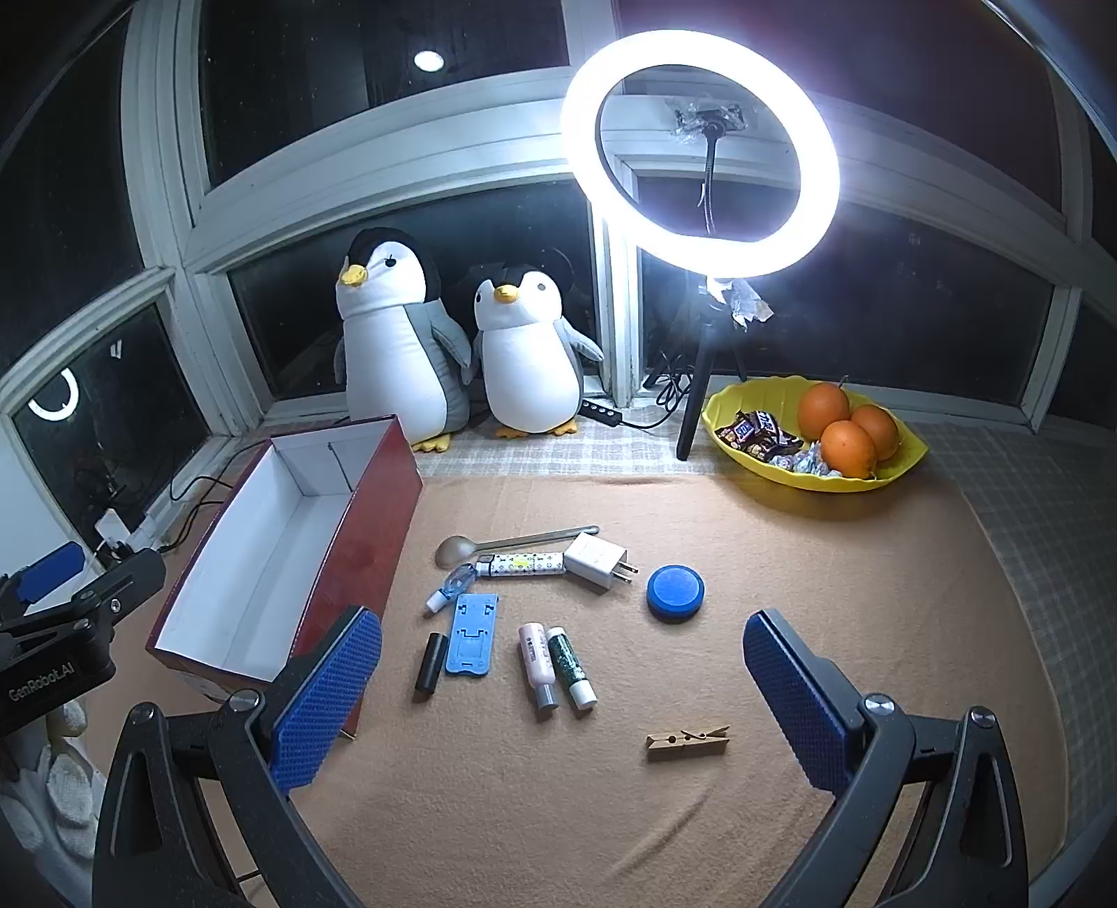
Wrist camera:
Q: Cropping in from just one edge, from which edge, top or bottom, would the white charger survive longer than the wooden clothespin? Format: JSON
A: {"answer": "bottom"}
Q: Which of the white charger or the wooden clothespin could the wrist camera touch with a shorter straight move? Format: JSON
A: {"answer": "the wooden clothespin"}
